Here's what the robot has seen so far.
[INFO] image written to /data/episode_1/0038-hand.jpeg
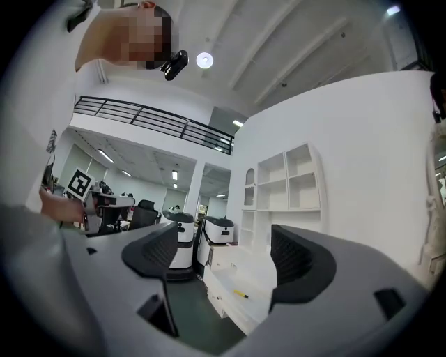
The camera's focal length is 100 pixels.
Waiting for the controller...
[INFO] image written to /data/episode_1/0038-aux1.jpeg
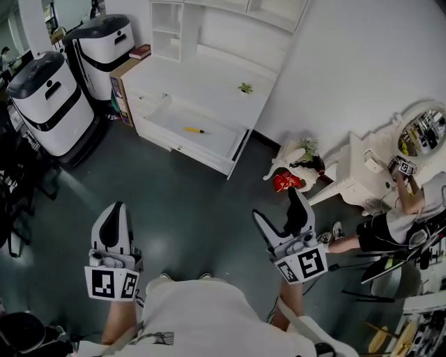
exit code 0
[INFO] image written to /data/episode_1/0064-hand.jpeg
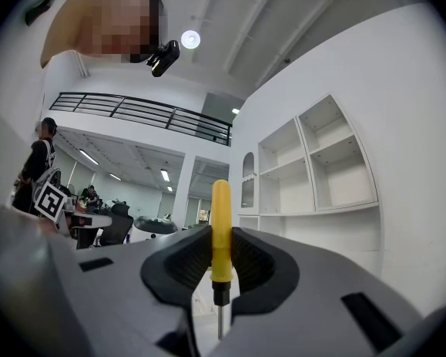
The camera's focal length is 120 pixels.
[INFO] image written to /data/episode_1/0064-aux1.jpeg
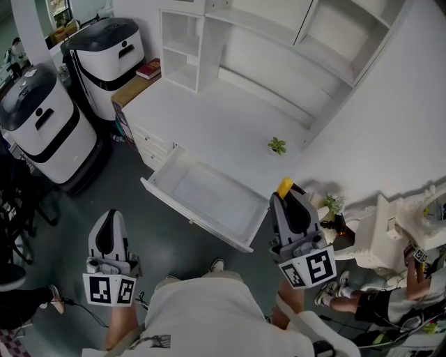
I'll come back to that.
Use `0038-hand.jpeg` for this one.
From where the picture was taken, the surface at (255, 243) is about 106 cm away.
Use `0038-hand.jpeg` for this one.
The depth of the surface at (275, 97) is 387 cm.
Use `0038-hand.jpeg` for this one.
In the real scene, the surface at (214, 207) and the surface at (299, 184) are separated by 740 cm, point to point.
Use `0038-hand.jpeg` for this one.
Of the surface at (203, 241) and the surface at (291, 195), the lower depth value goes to the surface at (291, 195).
